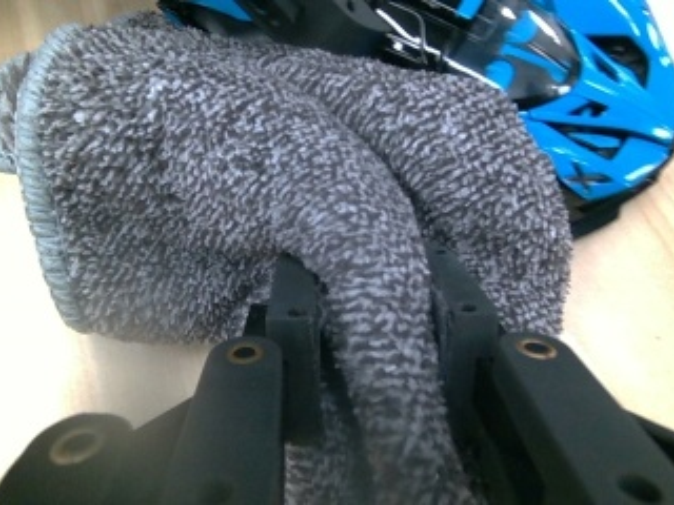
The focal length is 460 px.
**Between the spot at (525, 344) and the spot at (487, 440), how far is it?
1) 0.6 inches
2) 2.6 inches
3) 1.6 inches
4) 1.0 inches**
1)

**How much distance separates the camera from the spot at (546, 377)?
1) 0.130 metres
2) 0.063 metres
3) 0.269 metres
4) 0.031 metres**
2)

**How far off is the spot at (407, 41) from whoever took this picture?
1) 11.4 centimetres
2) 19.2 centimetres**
1)

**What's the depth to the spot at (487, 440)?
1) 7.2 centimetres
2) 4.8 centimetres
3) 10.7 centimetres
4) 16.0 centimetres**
1)

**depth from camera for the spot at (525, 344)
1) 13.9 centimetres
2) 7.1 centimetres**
2)

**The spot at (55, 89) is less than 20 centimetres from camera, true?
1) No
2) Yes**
2)

